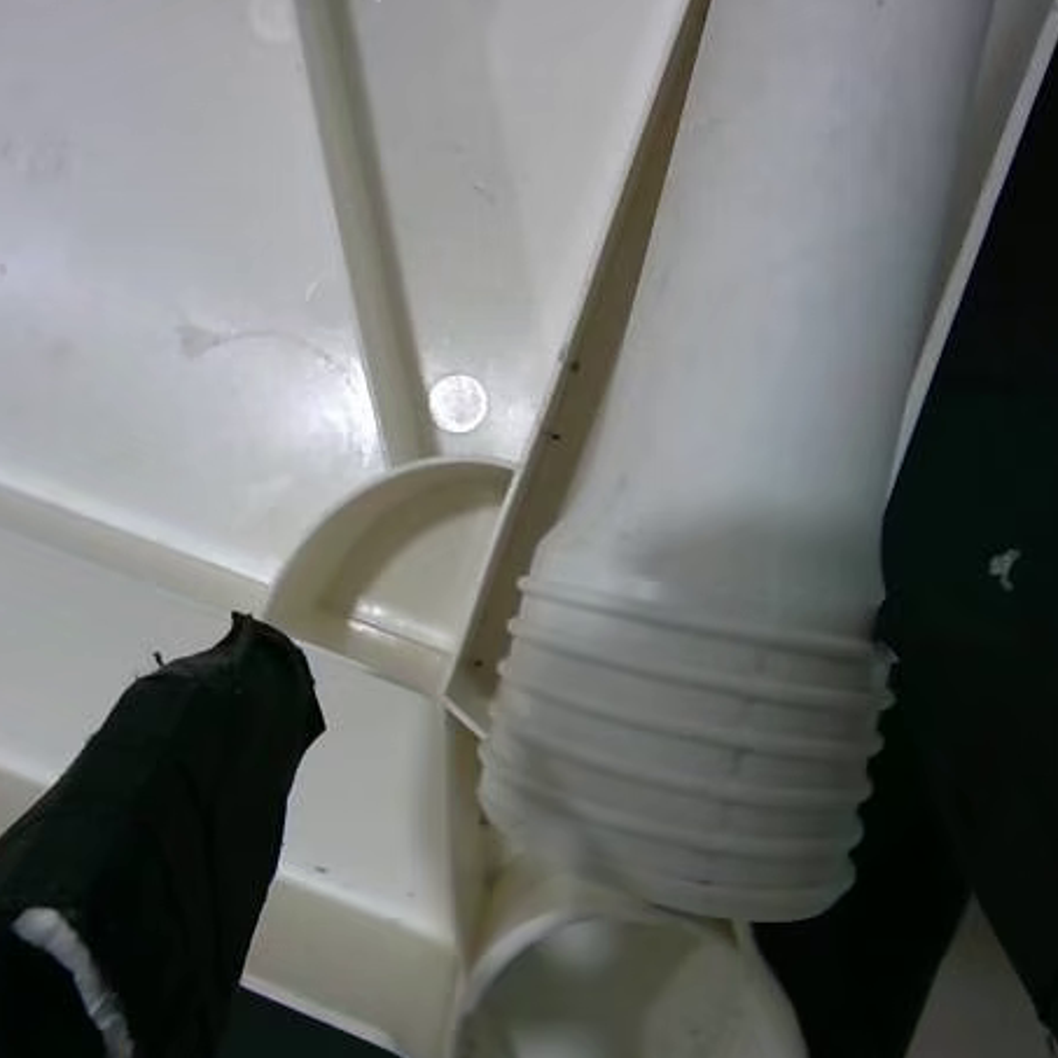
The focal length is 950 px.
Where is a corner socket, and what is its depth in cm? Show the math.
Location: (624, 1024)
Edges: (465, 980), (771, 980)
Apparent size = 771 - 465 = 306 px
Actual size ≈ 5.1 cm
Depth = focal length · actual size / apparent size = 950 · 5.1 / 306 = 15.8 cm
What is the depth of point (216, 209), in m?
0.16
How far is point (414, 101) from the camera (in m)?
0.16
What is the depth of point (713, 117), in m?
0.12
